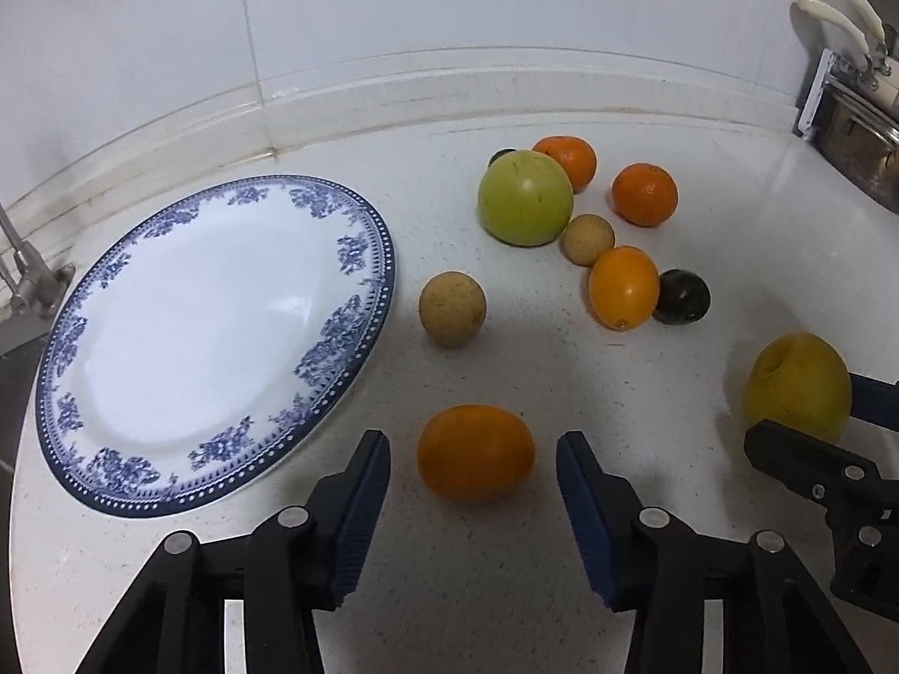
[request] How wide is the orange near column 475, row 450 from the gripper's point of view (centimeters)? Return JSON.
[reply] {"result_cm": 3.5}
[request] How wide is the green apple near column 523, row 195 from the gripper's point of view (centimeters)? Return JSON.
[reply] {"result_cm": 4.7}
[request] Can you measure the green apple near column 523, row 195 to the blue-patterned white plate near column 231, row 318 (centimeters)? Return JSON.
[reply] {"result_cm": 15.0}
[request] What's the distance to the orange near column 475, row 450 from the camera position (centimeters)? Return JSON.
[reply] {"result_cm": 11.1}
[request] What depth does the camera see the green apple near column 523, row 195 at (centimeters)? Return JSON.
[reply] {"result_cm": 18.3}
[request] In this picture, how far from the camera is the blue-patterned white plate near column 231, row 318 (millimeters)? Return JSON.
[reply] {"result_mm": 169}
